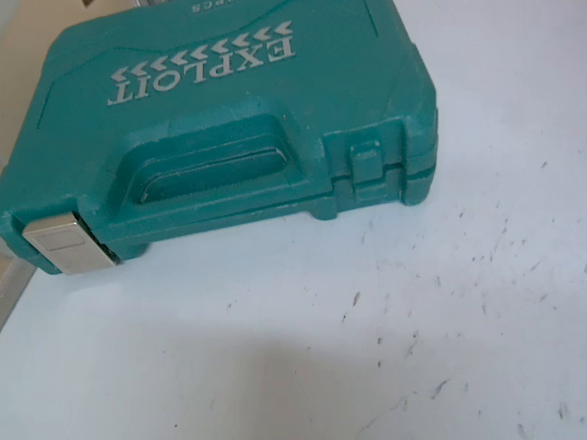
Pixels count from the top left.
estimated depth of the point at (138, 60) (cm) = 28.5
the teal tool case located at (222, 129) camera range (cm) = 24.0
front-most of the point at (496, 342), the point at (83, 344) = point at (496, 342)
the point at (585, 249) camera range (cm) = 21.9
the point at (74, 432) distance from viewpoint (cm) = 20.4
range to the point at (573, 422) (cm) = 17.5
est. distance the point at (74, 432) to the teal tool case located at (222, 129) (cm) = 16.4
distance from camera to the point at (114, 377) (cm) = 21.8
